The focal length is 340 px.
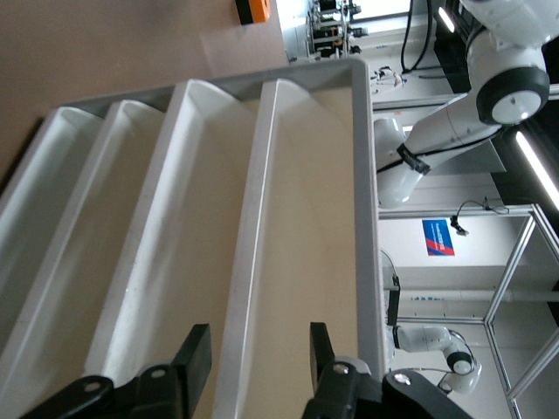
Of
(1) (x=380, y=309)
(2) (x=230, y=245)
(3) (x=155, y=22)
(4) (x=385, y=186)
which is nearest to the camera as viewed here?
(1) (x=380, y=309)

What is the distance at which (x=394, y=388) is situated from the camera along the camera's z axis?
103 mm

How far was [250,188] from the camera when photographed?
208mm

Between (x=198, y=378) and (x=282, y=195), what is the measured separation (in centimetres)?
12.8

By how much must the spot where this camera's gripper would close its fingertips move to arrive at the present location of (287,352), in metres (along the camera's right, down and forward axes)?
(0.014, 0.017, 0.029)

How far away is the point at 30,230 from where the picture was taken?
0.262 m

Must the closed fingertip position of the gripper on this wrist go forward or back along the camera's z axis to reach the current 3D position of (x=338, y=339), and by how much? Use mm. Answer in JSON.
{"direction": "forward", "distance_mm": 39}

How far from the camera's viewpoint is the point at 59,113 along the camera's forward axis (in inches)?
11.71

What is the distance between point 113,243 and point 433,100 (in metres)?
1.380

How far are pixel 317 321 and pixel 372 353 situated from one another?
0.217ft

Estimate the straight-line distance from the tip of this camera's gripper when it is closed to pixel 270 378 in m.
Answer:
0.032

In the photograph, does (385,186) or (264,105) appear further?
(385,186)

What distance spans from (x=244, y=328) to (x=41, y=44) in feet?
1.059

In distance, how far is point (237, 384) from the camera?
0.519ft

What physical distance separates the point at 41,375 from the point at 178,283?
0.093m

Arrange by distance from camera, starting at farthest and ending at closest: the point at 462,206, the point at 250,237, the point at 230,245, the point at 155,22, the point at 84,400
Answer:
1. the point at 462,206
2. the point at 155,22
3. the point at 230,245
4. the point at 250,237
5. the point at 84,400

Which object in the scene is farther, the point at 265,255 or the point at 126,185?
the point at 126,185

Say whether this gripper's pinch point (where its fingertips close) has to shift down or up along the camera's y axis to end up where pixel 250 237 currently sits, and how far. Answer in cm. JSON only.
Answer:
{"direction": "up", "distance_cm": 4.8}

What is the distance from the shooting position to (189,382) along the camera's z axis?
127mm

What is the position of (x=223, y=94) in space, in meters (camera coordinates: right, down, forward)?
(-0.046, -0.093, 0.264)

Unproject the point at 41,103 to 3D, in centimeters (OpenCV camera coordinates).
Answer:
(-21.8, -10.0, 30.4)

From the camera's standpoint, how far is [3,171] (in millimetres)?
270

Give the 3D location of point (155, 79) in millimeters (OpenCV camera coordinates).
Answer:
(-179, -190, 478)

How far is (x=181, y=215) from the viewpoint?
23.5 cm

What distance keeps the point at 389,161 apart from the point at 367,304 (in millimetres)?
730

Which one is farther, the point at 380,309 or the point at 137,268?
the point at 137,268

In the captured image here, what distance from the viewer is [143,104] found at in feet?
0.931
